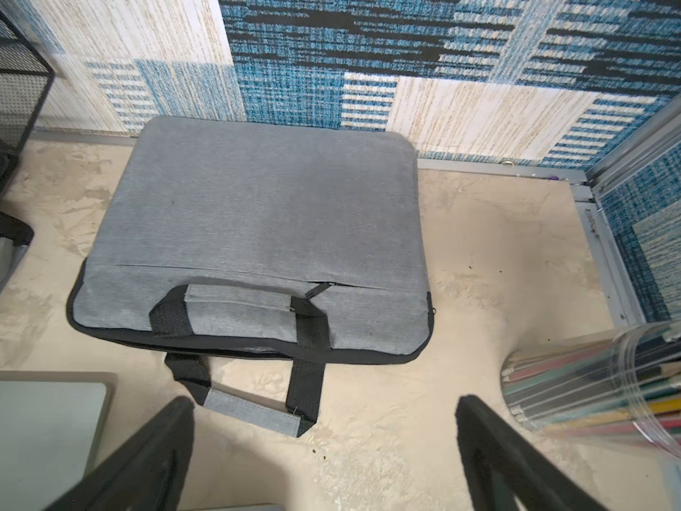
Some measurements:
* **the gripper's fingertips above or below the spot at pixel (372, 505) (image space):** Above
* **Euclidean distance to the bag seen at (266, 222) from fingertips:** 29.3 centimetres
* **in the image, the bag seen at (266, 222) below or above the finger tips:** Above
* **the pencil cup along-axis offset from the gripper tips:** 7.0 centimetres
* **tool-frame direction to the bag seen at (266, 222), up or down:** Down
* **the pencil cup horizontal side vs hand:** Right
